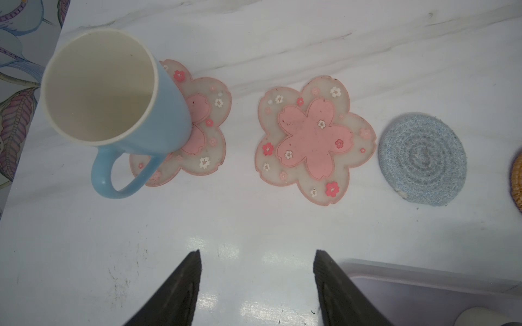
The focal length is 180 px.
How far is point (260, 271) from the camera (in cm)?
21.5
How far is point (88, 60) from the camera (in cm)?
14.6
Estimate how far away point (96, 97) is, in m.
0.161
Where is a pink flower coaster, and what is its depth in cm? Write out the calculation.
Location: (319, 139)
Opposite edges: (258, 112), (367, 159)
Size in pixels = sqrt((367 - 258)**2 + (159 - 112)**2) = 119 px
True size ~ 15.0 cm
Depth = focal length * true size / size in pixels = 180 * 15.0 / 119 = 22.7 cm
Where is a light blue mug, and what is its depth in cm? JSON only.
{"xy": [113, 101], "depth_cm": 17.8}
